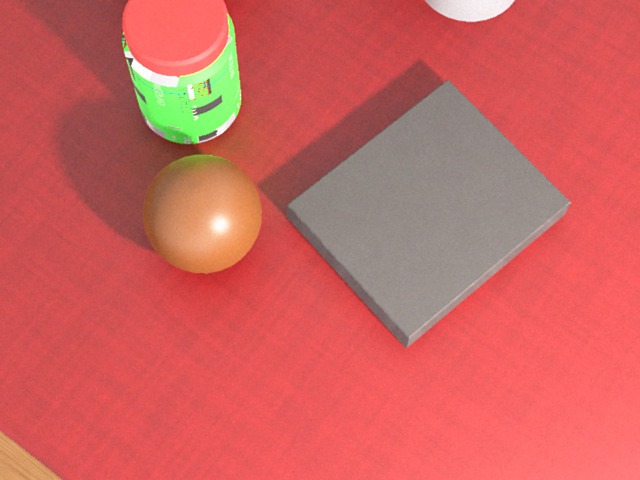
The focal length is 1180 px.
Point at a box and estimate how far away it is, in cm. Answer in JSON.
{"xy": [427, 212], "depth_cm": 68.0}
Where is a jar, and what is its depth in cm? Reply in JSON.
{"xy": [183, 66], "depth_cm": 62.9}
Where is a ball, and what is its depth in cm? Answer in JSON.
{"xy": [202, 213], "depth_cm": 63.2}
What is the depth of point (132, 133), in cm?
71.9
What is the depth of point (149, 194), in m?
0.649
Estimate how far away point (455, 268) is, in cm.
66.8
